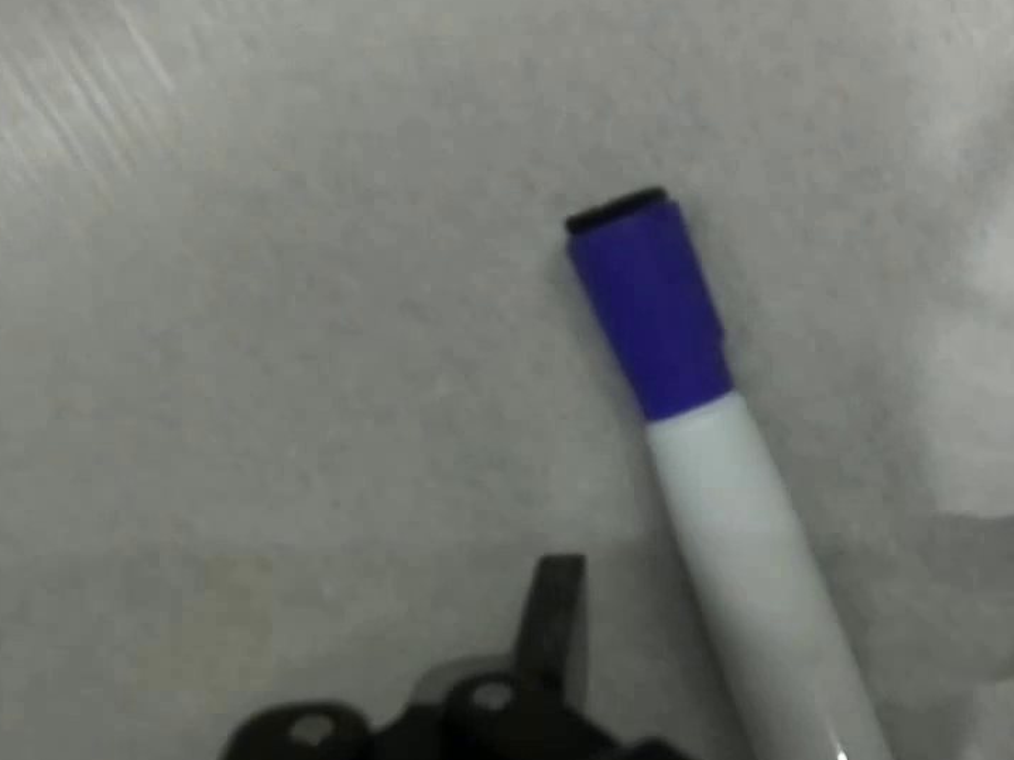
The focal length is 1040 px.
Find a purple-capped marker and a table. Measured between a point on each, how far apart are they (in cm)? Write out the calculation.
Purple-capped marker: pixel (763, 574), depth ≈ 15.7 cm
Table: pixel (178, 411), depth ≈ 17.0 cm
Gap in the image plane ≈ 9.8 cm
Depth gap = 17.0 − 15.7 = 1.3 cm
Straight-line distance = √(gap in the image plane² + depth gap²) = √(9.8² + 1.3²) = 9.9 cm
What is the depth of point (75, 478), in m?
0.172
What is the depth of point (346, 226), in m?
0.164
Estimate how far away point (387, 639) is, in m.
0.178
